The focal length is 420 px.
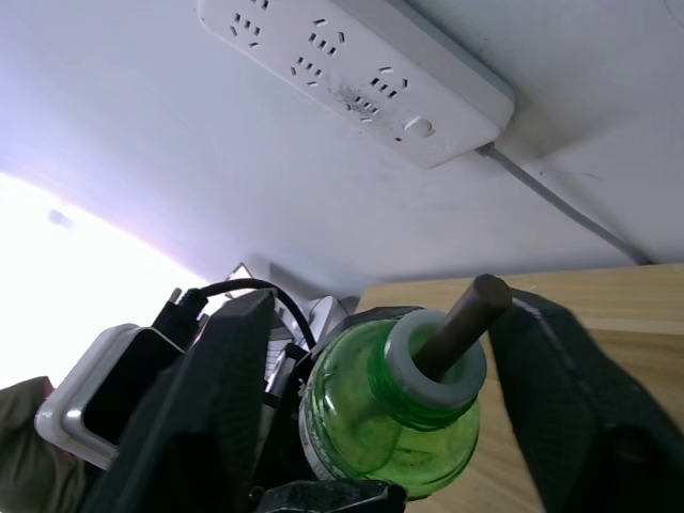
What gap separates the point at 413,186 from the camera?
42.4cm

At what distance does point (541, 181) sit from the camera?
0.322 meters

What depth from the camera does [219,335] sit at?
0.077m

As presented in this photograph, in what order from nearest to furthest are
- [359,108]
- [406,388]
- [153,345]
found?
[406,388] < [153,345] < [359,108]

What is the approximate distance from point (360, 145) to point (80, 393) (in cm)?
31.8

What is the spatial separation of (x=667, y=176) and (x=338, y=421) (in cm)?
27.9

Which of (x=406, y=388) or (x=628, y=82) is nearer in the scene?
(x=406, y=388)

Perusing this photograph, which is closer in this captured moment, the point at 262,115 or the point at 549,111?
the point at 549,111

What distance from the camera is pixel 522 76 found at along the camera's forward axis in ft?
0.791

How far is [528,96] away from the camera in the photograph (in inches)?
9.92

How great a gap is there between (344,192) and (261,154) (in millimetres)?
113

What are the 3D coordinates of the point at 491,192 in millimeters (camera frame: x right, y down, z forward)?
(131, -54, 367)

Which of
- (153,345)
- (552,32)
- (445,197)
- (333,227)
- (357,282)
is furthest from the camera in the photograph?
(357,282)

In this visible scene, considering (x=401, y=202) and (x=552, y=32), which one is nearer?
(x=552, y=32)

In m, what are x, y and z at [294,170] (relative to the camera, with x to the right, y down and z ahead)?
(-0.060, -0.103, 0.511)

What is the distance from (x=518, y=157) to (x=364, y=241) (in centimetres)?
33.4

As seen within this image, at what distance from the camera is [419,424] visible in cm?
8.5

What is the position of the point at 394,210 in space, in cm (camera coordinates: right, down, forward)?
(6.1, -5.2, 49.4)

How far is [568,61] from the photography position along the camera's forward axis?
221 mm

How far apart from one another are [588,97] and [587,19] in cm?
5.1

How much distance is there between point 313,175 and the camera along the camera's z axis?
1.659ft

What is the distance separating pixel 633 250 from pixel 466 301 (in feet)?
1.148

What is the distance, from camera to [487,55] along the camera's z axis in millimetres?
239
